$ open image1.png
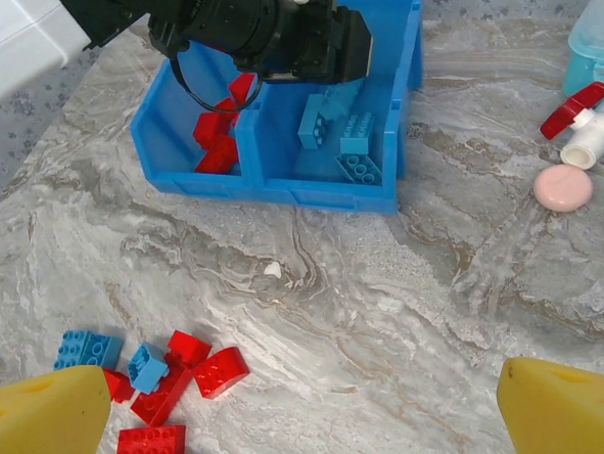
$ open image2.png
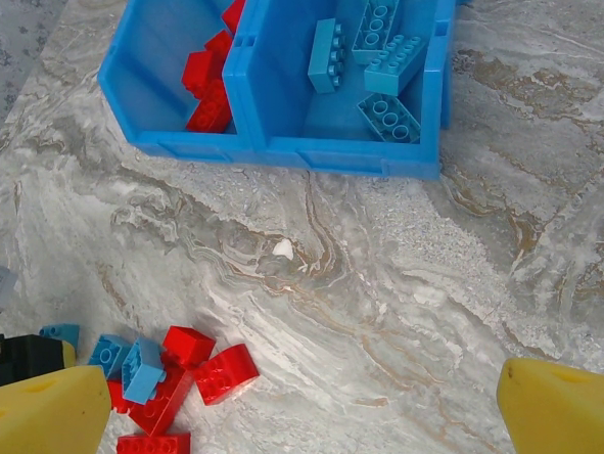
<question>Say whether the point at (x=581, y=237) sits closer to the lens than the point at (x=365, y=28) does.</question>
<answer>Yep.</answer>
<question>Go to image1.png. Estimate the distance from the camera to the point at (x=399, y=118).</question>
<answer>35.9cm.</answer>
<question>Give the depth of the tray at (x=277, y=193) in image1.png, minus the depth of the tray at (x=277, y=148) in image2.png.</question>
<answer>9.7cm.</answer>
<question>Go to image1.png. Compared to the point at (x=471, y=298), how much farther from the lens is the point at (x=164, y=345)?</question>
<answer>6.6cm.</answer>
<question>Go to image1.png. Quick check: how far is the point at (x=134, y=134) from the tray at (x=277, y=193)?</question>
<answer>18.4cm.</answer>
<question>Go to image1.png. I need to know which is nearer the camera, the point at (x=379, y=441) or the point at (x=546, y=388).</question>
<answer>The point at (x=546, y=388).</answer>
